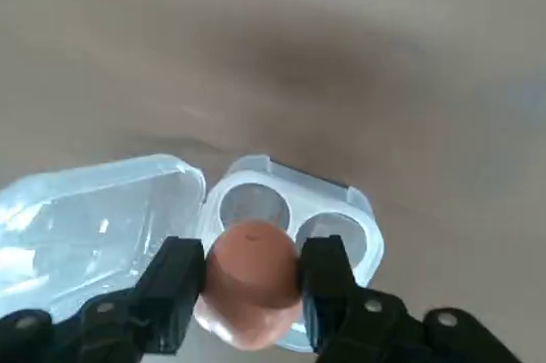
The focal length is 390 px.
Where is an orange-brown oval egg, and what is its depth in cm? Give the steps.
Position in the image: (252, 278)
Edge pixels: (239, 348), (268, 223)
Apparent size = √((268 − 239)² + (348 − 223)²) = 128 px
Real size ≈ 4.2 cm
Distance from the camera = focal length × real size ÷ apparent size = 390 × 4.2 ÷ 128 = 12.8 cm
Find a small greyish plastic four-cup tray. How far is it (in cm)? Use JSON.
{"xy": [295, 204], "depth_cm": 21.5}
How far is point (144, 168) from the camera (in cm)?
19.5
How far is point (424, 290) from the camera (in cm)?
26.1
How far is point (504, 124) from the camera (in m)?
0.221
